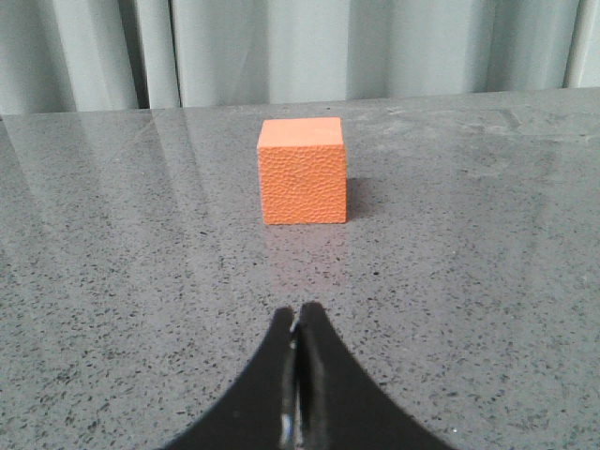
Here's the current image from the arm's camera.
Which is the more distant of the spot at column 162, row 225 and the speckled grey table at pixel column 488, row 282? My answer is the spot at column 162, row 225.
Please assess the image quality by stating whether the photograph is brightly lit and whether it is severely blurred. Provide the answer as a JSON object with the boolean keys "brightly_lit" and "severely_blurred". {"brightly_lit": true, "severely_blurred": false}
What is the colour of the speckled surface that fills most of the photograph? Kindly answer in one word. Grey
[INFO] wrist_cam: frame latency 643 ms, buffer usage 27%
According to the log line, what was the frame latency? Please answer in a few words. 643 ms
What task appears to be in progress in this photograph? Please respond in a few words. Possibly approaching a block to grasp it
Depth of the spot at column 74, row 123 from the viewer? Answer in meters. 0.60 metres or so.
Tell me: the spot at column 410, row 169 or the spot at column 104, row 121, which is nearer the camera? The spot at column 410, row 169 is the nearer one.
